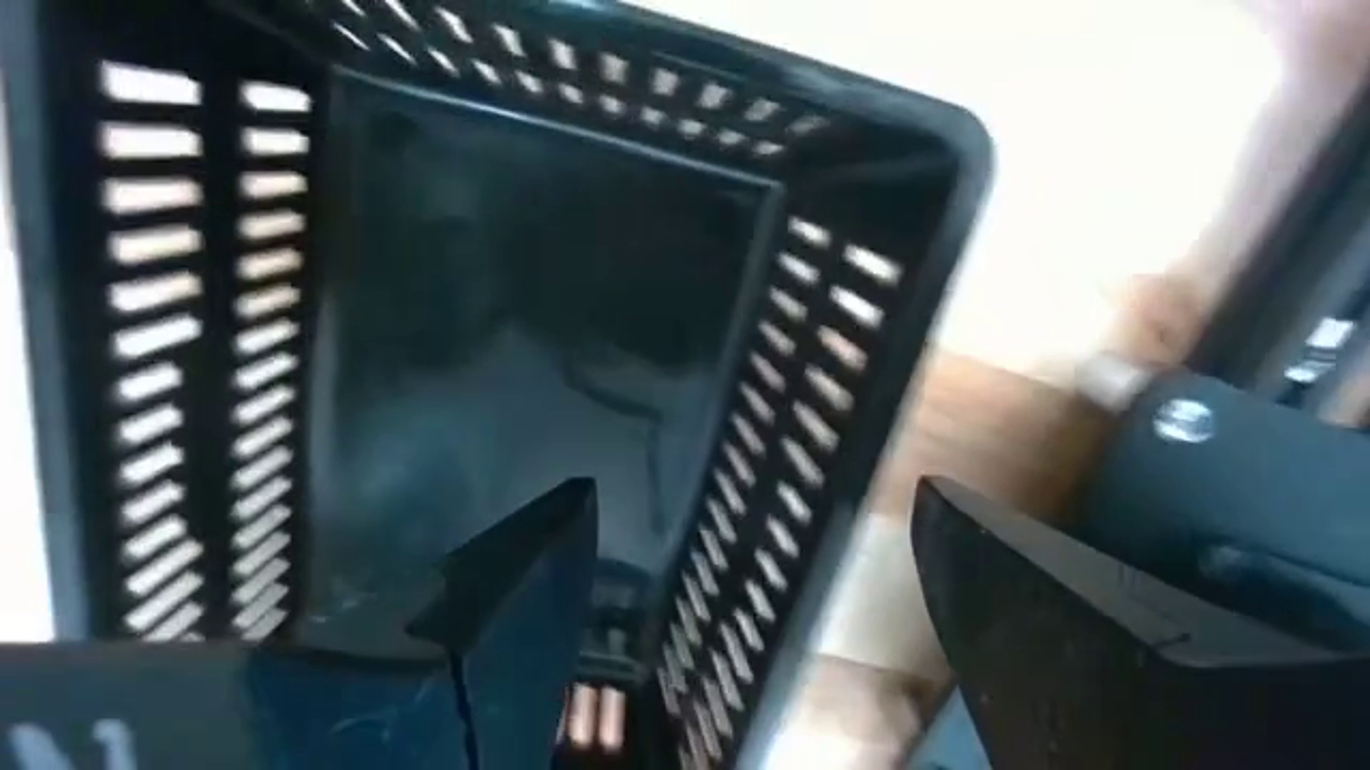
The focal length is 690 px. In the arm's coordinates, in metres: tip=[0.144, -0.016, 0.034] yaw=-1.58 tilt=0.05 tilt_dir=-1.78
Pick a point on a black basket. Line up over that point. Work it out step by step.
Black basket: at (536, 321)
Going straight down, the gripper lands at: (729, 399)
Gap right in the picture ~ -0.042 m
Gap up in the picture ~ 0.017 m
Picture right, in the arm's axes = (cos(yaw), sin(yaw)) = (cos(-1.58), sin(-1.58)) = (-0.009, -1.000)
Picture up, in the arm's axes = (-sin(yaw), cos(yaw)) = (1.000, -0.009)
Move = gap right * picture right + gap up * picture up = -0.042 * (-0.009, -1.000) + 0.017 * (1.000, -0.009) = (0.017, 0.042) m
Target = tip + move = (0.144, -0.016) + (0.017, 0.042) = (0.161, 0.026) m
Length of the move = sqrt(0.017**2 + 0.042**2) = 0.045 m
Already lined up (within 0.02 m)? 0.045 >= 0.02, so no
